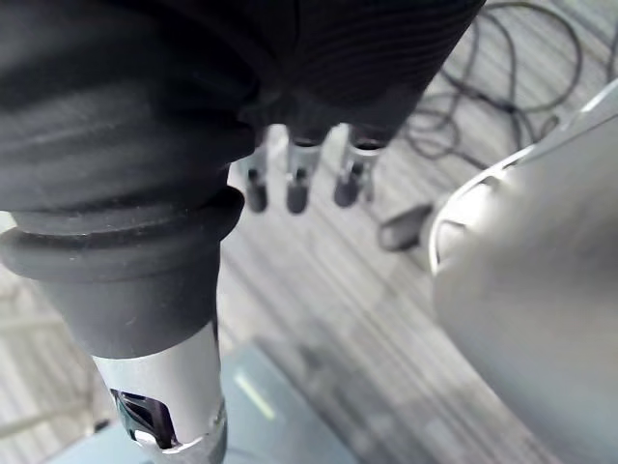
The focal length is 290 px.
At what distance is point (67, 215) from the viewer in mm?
50

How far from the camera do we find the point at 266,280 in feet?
2.156

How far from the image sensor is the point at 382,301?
0.579m

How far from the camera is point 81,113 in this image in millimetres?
40

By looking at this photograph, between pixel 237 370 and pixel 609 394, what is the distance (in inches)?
19.67

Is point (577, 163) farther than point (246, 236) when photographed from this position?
No

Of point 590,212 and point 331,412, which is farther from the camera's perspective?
point 331,412

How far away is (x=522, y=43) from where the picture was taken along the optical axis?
0.484 m

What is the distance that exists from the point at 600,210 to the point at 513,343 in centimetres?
7.5

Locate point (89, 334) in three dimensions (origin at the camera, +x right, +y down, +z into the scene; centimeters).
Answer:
(-4.4, 1.9, 6.1)

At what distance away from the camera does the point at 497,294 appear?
16.8cm

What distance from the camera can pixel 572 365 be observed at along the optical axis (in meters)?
0.122

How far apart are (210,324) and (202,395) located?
2.1cm

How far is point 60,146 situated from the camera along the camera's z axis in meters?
0.042

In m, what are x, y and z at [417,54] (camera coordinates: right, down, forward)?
(0.030, -0.048, 0.074)

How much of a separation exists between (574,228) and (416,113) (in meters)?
0.471

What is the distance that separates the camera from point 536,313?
0.142 metres

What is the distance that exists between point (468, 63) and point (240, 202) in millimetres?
623

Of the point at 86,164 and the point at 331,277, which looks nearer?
the point at 86,164

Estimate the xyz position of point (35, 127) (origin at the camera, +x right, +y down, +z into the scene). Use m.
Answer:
(-0.036, -0.016, 0.040)

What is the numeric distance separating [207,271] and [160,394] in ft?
0.106

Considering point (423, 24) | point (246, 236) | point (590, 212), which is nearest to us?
point (423, 24)

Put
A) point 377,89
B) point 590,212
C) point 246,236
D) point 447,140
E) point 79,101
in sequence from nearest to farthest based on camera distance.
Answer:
point 79,101 < point 377,89 < point 590,212 < point 447,140 < point 246,236
